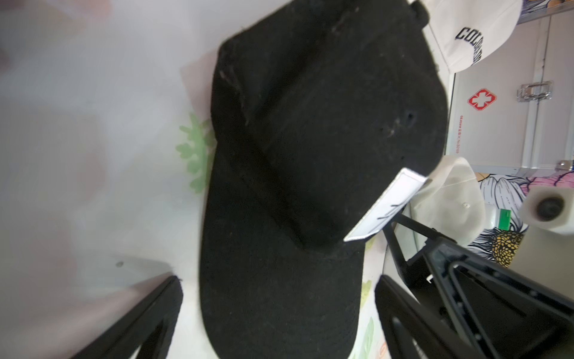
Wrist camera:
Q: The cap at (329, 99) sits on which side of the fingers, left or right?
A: Right, no doubt.
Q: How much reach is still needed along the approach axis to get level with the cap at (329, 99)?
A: About 1.8 centimeters along the axis.
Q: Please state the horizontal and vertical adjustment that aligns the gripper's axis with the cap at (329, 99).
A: Move the gripper 1.9 centimeters right and 7.7 centimeters up.
